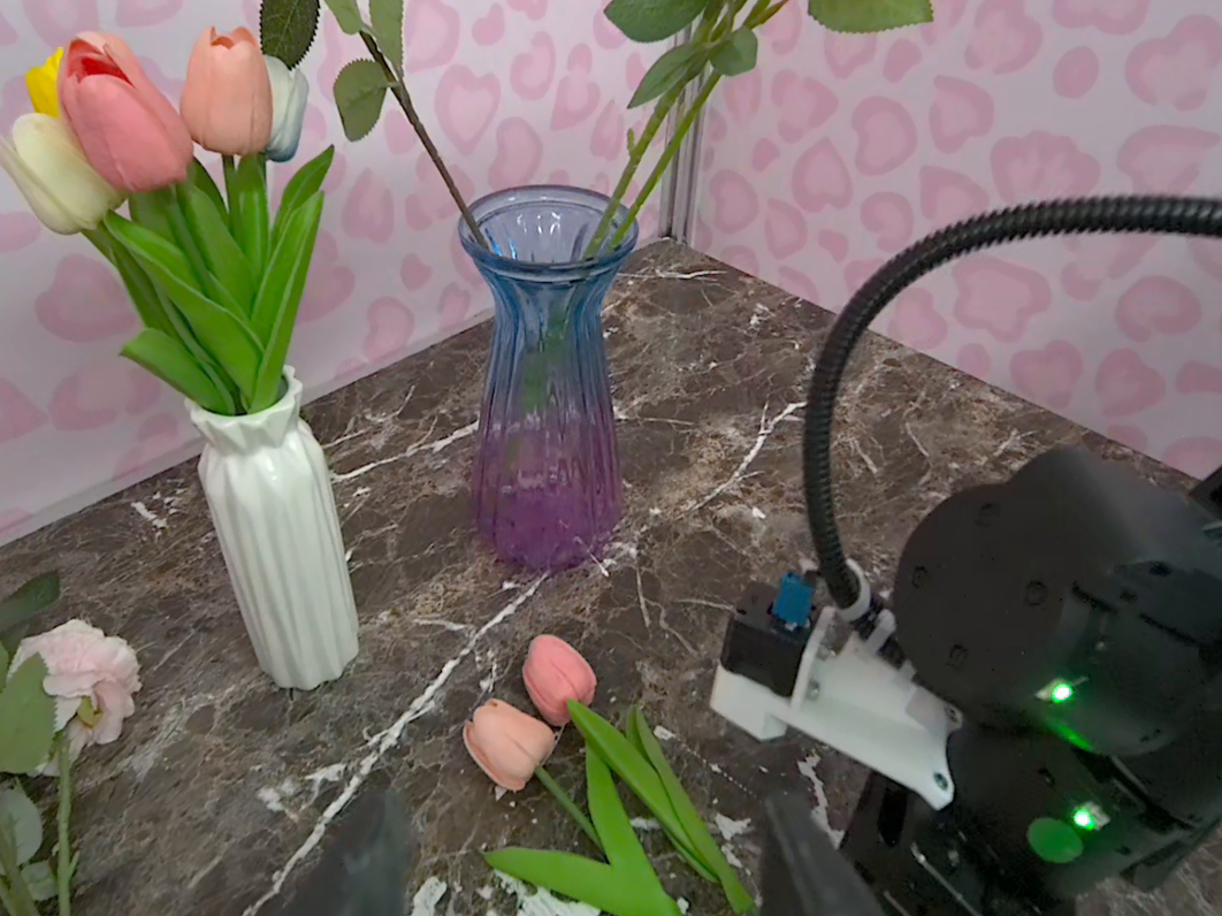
Comparing the pink tulip at (124, 122) with the white vase, is it an error to call the pink tulip at (124, 122) the larger one?
yes
If the image is read out row by row starting from the top, is the pink tulip at (124, 122) reached before the white vase?
yes
If you rescaled a life-size picture of the pink tulip at (124, 122) to the real size of the white vase, would it get bigger?
yes
